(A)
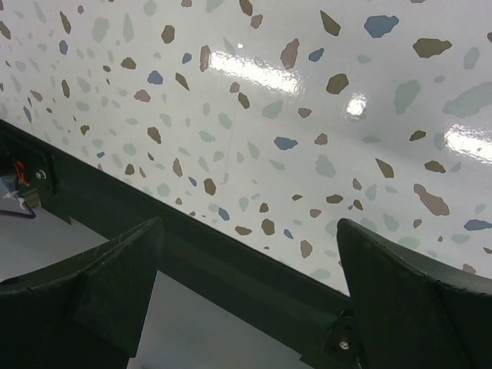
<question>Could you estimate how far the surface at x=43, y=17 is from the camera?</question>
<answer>11.9 inches.</answer>
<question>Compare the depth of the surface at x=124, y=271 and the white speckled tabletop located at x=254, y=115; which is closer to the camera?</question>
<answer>The surface at x=124, y=271.</answer>
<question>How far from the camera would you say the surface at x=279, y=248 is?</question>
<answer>11.7 inches.</answer>
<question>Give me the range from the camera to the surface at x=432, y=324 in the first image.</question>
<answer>2.8 inches.</answer>
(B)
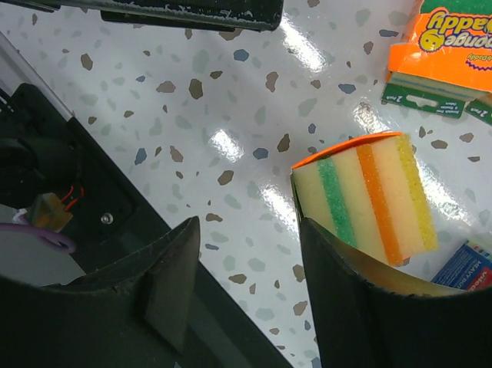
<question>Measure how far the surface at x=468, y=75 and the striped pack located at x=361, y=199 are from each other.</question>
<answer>5.7 inches.</answer>
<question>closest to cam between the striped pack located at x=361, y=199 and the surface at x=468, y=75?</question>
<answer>The striped pack located at x=361, y=199.</answer>
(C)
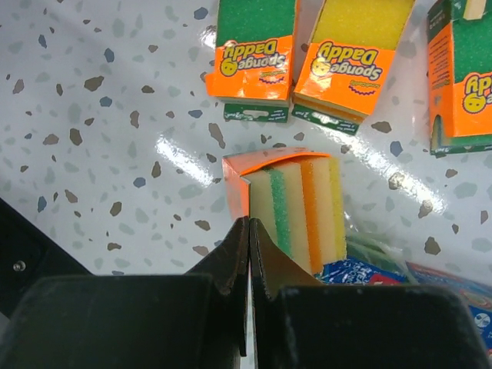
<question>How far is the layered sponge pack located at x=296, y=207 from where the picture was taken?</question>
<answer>7.4 inches.</answer>
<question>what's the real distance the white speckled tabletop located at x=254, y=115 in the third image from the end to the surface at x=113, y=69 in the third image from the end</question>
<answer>6.1 inches.</answer>
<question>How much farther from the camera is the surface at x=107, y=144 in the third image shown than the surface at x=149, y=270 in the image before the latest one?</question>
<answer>10.5 inches.</answer>
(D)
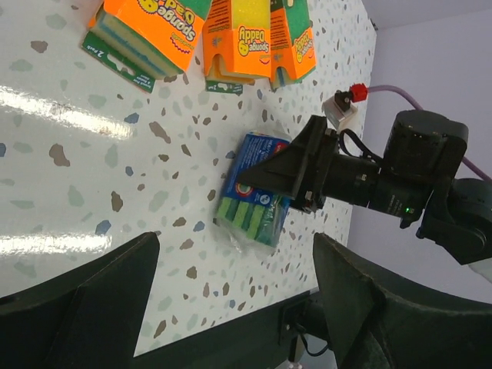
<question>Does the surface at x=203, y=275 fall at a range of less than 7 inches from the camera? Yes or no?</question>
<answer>No.</answer>
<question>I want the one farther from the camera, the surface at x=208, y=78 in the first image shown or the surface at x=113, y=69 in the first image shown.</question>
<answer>The surface at x=113, y=69 in the first image shown.</answer>
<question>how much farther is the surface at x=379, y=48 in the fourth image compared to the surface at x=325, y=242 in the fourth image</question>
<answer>29.7 inches.</answer>
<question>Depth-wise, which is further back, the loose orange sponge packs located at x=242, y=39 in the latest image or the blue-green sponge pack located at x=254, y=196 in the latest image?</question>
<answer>The blue-green sponge pack.</answer>
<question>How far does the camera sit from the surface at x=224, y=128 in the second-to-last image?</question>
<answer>12.8 inches.</answer>
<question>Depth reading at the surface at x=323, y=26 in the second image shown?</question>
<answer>11.0 inches.</answer>
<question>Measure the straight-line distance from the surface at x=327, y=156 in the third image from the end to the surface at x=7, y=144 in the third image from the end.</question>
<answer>10.1 inches.</answer>
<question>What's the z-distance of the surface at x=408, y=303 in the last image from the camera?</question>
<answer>2.5 inches.</answer>
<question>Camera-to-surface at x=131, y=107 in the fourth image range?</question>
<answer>10.9 inches.</answer>
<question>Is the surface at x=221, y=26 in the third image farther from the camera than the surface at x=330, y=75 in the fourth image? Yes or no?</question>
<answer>No.</answer>
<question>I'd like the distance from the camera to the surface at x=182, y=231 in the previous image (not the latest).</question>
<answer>13.7 inches.</answer>
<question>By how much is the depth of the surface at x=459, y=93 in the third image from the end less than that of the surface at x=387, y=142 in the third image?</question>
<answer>2.3 inches.</answer>
